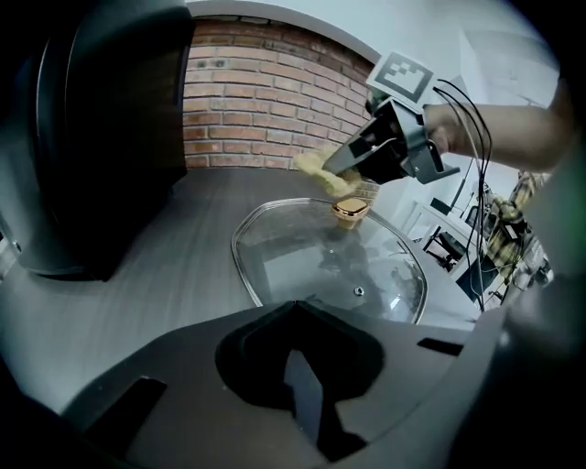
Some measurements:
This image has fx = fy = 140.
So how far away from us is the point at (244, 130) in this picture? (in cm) 48 centimetres
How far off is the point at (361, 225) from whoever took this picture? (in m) 0.28 metres
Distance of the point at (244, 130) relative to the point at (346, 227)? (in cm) 59 centimetres
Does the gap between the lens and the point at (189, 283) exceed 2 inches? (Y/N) Y
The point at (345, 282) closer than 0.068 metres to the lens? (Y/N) N
